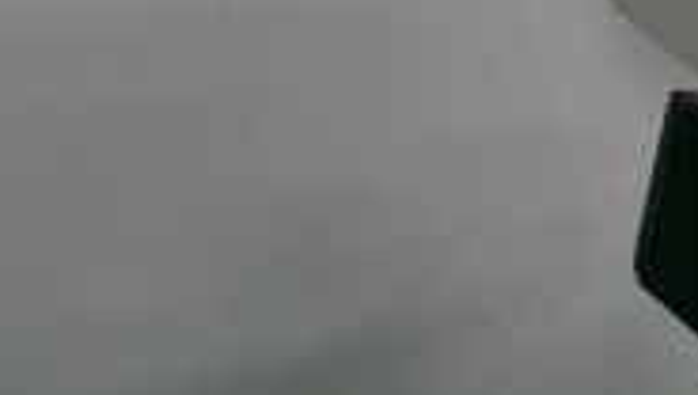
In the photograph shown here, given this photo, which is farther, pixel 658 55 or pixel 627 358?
pixel 658 55

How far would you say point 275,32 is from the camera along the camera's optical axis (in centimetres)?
13.2

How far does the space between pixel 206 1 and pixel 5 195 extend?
4.6 cm

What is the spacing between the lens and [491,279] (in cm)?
12.9

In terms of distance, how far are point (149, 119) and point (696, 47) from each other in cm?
10.0

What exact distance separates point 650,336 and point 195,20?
0.275ft

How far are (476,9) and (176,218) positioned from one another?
68mm

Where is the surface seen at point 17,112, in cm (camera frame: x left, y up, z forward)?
(4.7, 1.2, 11.1)

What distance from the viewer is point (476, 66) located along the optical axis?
14.4cm

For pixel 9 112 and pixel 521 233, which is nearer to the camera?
pixel 9 112

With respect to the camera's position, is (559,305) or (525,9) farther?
(525,9)

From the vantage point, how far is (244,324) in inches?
4.45

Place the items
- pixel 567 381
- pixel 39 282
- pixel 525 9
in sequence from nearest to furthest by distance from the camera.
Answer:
pixel 39 282 < pixel 567 381 < pixel 525 9

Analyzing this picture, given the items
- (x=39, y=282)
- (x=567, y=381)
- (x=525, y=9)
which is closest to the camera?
(x=39, y=282)

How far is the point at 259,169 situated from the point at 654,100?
0.075 metres

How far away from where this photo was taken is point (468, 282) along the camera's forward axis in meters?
0.128

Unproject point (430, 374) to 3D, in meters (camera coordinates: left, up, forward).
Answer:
(-0.010, -0.024, 0.120)

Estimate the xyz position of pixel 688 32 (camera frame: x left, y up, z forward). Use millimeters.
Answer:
(-59, 30, 157)

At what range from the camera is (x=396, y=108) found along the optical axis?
13.5 cm

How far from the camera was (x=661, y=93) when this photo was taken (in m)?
0.157

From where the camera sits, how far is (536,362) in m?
0.127

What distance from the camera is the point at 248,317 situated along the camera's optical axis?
0.372 feet
